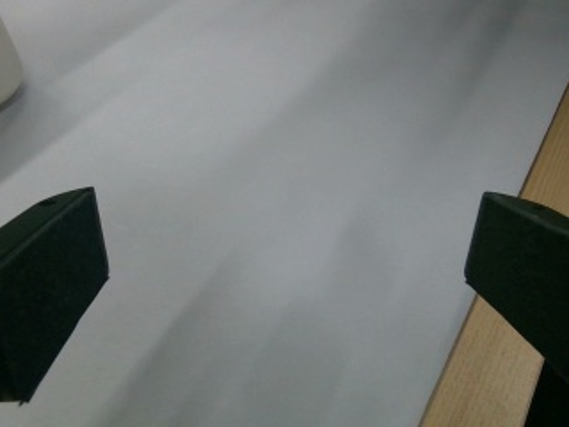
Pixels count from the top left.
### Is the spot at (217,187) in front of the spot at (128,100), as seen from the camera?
Yes.

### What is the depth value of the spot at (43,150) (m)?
0.165

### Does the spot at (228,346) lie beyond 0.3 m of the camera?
No.

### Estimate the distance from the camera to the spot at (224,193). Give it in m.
0.159

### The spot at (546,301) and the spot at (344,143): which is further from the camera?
spot at (344,143)

